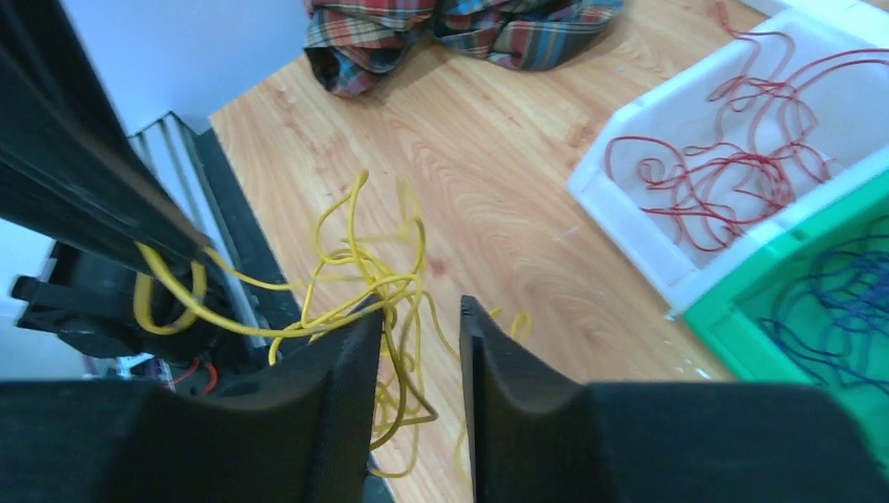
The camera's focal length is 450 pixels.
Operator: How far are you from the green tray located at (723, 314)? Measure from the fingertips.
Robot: 7.9 inches
